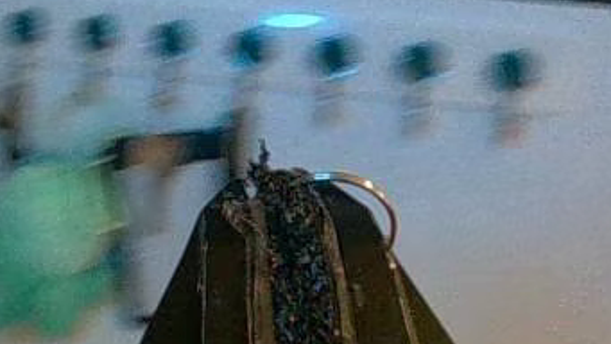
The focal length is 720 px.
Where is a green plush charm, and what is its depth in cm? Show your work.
Position in the image: (43, 240)
Endpoints: (32, 325), (53, 159)
Apparent size = √((53 - 32)² + (325 - 159)²) = 167 px
Real size ≈ 8.0 cm
Distance from the camera = focal length × real size / apparent size = 720 × 8.0 / 167 = 34.5 cm
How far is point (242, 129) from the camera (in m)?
0.336
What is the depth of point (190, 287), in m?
0.085
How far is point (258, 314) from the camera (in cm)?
7.7
